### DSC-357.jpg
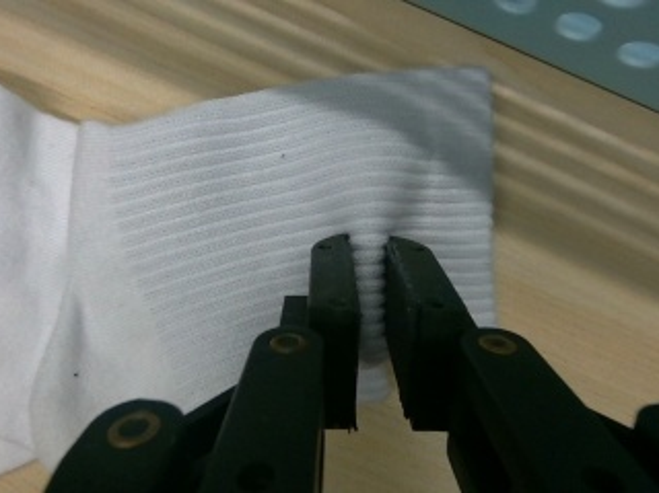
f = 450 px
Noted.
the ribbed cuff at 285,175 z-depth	9.9 centimeters.
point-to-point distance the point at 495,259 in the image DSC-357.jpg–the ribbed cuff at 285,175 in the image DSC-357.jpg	6.1 centimeters.
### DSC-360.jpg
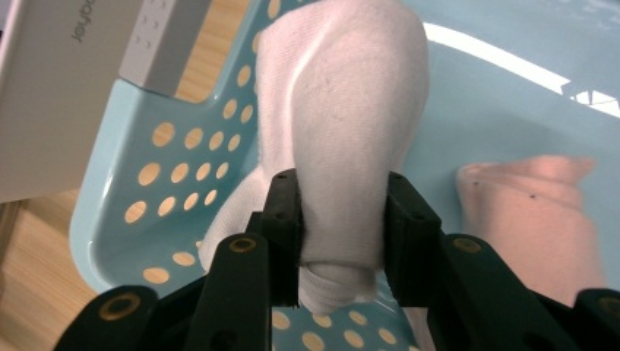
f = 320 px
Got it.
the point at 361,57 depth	7.9 centimeters.
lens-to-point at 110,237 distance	10.7 centimeters.
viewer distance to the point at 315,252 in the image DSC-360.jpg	8.0 centimeters.
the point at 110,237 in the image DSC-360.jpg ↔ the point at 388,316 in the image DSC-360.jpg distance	12.7 centimeters.
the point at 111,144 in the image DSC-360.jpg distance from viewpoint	9.7 centimeters.
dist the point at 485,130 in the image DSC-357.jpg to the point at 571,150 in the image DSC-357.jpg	3.3 centimeters.
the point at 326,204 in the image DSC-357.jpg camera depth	9.9 centimeters.
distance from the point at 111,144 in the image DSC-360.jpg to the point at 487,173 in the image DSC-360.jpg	13.0 centimeters.
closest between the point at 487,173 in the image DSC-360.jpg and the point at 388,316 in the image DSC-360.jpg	The point at 487,173 in the image DSC-360.jpg.
